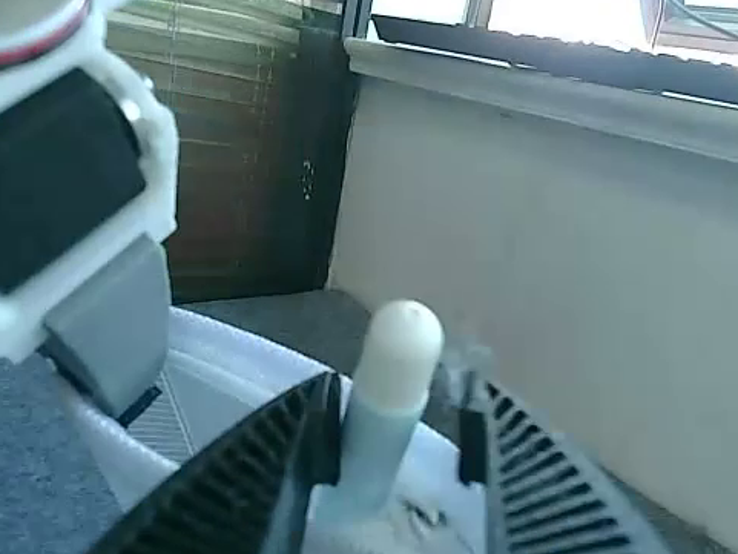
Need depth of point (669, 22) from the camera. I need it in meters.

roughly 0.913 meters

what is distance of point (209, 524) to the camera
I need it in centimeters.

roughly 9.1 centimeters

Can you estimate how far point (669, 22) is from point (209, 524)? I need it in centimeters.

roughly 99.9 centimeters

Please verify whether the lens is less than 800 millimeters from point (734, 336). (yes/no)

yes

